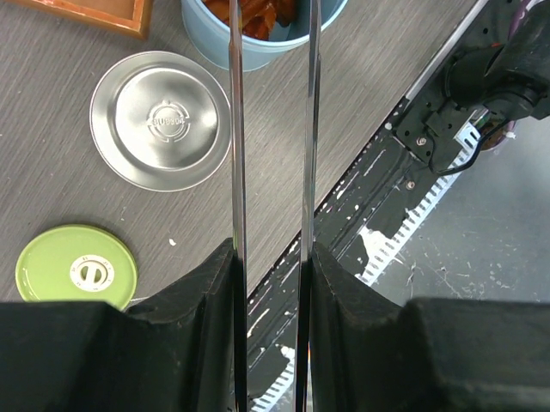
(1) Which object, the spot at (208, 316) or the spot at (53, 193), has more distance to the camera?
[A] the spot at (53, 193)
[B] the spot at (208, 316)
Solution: [A]
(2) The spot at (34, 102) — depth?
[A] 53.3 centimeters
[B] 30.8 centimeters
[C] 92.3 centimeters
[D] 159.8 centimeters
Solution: [B]
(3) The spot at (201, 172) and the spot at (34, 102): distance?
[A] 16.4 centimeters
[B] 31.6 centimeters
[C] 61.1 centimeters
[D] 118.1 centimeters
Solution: [A]
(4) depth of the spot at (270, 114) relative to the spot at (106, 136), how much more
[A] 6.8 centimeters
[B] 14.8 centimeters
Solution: [A]
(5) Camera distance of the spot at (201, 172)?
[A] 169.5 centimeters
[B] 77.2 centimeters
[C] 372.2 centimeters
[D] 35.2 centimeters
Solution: [D]
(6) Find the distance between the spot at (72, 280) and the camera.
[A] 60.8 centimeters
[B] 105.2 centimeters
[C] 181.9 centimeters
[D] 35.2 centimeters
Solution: [D]
